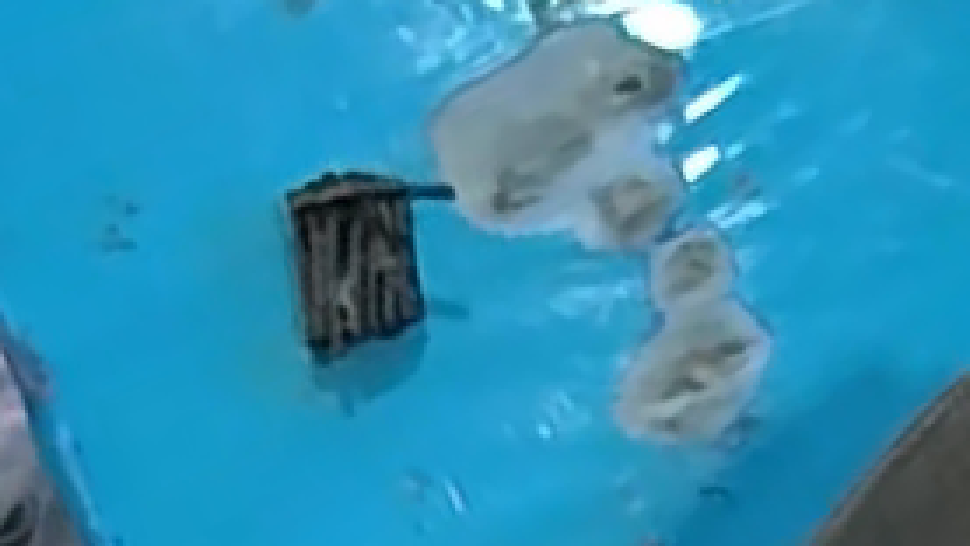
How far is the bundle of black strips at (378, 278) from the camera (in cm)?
27.6
